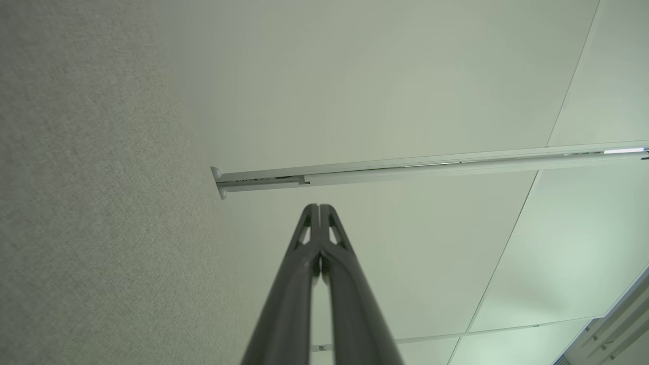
> Looking at this photo, what's the depth of the point at (506,319)?
Options: 2.518m | 1.216m
1.216m
> Looking at this photo, what's the depth of the point at (109,343)?
Options: 0.162m | 0.349m
0.162m
> Looking at this photo, what's the depth of the point at (559,101)?
Options: 0.460m | 0.313m | 0.676m
0.676m
> Looking at this photo, what's the depth of the point at (164,284)?
Options: 0.724m | 0.494m | 0.337m | 0.230m
0.230m
